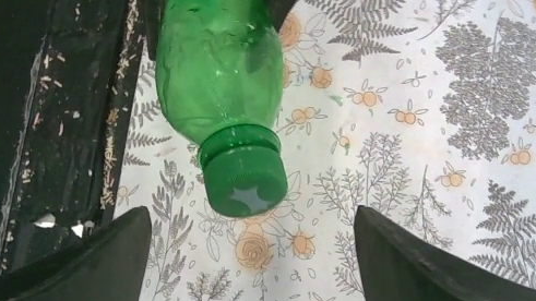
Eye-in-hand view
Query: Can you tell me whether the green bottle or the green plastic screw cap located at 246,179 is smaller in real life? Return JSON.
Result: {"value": "green plastic screw cap"}
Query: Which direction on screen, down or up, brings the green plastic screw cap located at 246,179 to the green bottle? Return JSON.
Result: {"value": "up"}
